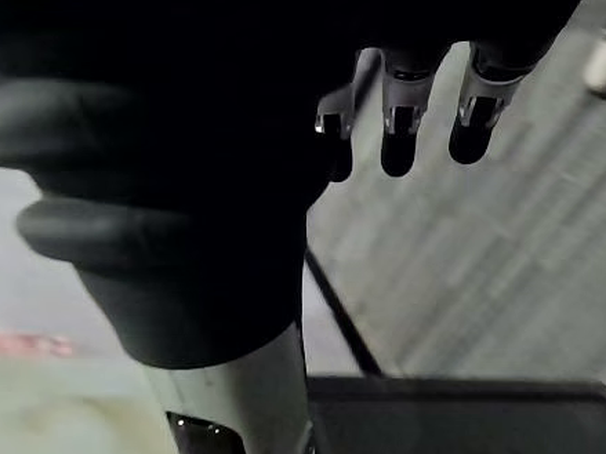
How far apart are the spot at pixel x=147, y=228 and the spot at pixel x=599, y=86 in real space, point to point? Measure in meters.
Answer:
0.783m
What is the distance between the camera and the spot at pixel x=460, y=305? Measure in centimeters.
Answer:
77.5cm
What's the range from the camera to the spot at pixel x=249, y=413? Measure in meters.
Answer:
0.080m
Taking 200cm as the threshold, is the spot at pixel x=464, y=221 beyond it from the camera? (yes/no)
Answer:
no
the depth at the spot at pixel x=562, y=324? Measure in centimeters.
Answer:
62.0cm
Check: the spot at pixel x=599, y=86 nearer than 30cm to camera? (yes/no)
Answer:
no
